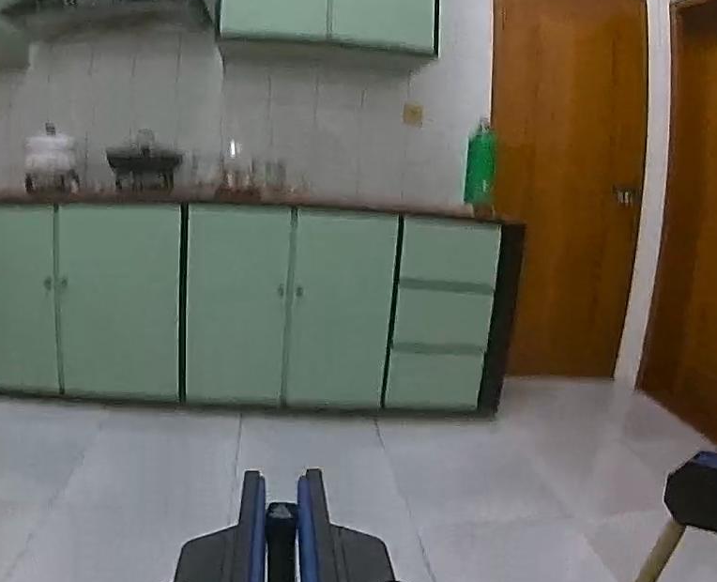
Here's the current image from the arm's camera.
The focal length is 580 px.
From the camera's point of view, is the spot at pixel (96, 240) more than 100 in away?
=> no
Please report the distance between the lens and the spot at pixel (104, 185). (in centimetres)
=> 226.4 cm
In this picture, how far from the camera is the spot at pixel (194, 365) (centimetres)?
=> 197.1 cm
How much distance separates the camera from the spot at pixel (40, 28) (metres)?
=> 1.916 m
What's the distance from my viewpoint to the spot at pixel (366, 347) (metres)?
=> 2.040 m
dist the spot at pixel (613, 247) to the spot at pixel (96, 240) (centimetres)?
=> 235.0 cm
